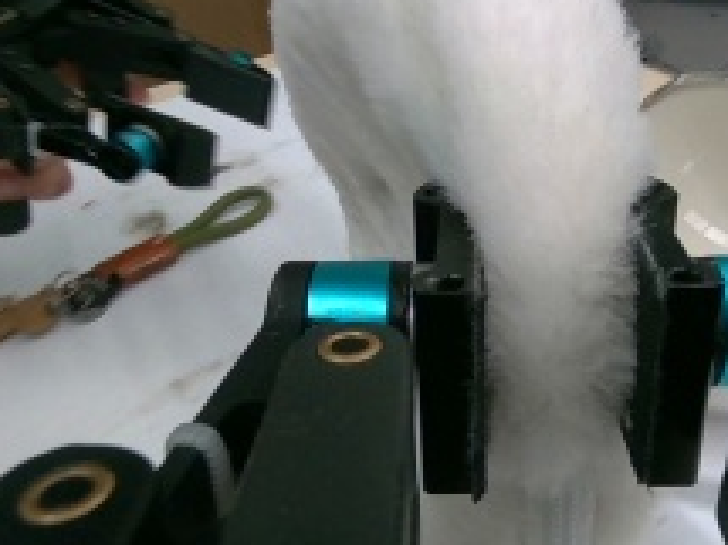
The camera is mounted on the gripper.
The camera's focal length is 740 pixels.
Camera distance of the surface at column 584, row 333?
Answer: about 98 millimetres
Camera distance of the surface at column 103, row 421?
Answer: about 334 millimetres
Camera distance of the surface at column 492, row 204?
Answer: about 101 millimetres
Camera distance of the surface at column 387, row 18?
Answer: about 117 millimetres
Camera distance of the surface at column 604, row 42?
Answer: about 105 millimetres
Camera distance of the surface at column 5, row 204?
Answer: about 359 millimetres
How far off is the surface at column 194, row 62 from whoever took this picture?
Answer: about 319 millimetres
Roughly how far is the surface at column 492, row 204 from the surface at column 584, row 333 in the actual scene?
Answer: about 22 millimetres
